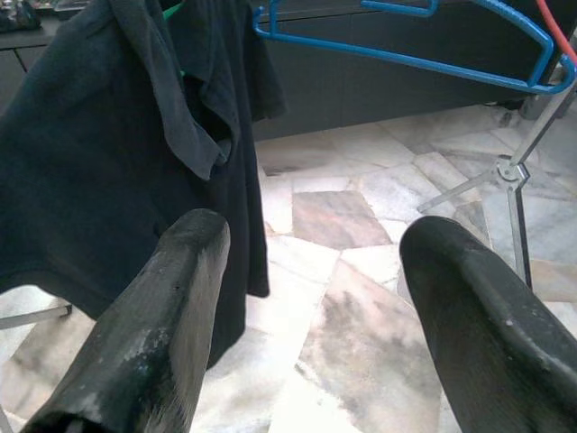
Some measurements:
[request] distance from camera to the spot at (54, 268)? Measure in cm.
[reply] 28.7 cm.
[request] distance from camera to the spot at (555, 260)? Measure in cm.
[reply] 102.8 cm.
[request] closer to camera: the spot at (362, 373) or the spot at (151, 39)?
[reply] The spot at (151, 39).
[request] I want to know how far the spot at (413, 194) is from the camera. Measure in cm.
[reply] 123.2 cm.
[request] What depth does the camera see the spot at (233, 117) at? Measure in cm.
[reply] 33.1 cm.
